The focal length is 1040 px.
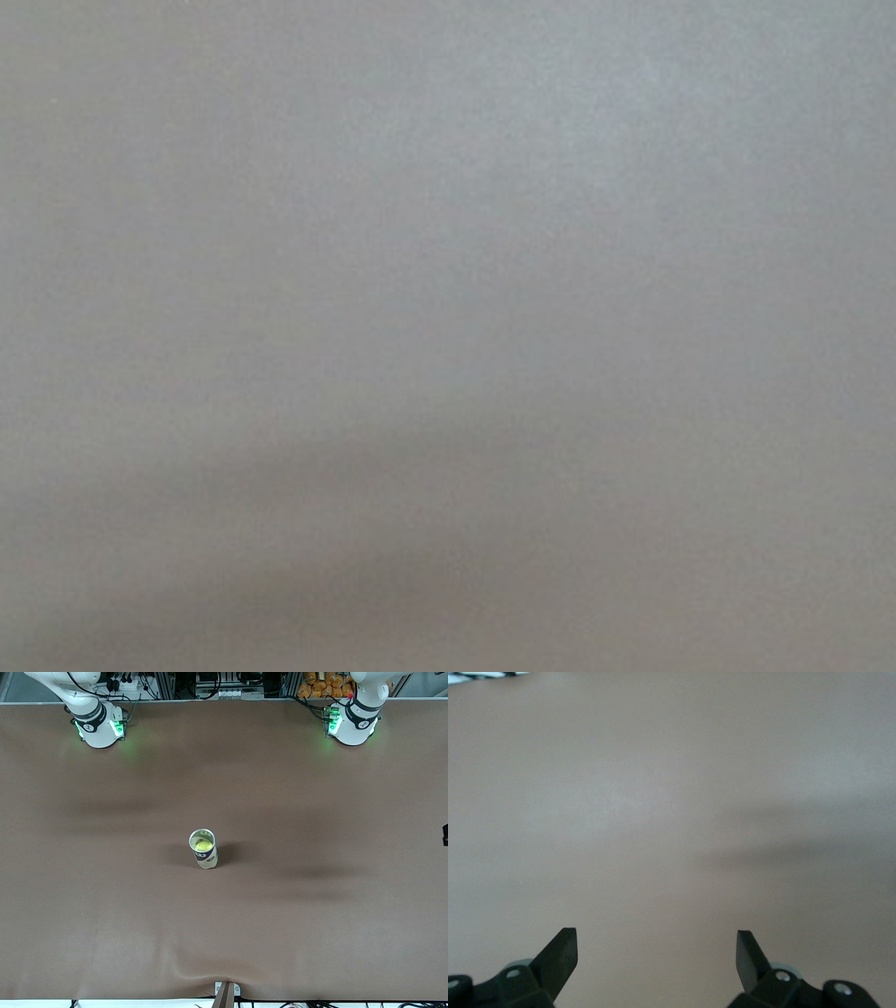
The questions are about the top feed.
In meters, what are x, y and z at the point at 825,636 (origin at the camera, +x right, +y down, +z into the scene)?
(0.251, 0.200, 0.683)

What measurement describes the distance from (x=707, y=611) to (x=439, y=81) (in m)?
0.385

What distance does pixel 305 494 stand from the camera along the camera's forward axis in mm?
676

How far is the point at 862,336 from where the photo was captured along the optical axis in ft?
2.179

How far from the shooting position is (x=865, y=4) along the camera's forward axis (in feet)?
2.114

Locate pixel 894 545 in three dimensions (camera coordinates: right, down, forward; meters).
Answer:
(0.293, 0.137, 0.677)

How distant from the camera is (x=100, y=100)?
65.2 centimetres

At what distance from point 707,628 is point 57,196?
50.8 centimetres

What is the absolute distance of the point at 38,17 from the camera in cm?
64.8

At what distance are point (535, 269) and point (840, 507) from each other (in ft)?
0.832

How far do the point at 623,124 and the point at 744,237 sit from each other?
0.341 ft

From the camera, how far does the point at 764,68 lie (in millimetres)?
648

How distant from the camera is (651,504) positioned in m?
0.675

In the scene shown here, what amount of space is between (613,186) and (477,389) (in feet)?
0.506

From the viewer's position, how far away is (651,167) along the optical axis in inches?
25.77

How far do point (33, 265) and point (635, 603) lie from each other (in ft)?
1.477

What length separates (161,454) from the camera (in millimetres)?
674

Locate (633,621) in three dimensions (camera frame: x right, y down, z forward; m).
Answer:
(0.123, 0.191, 0.683)
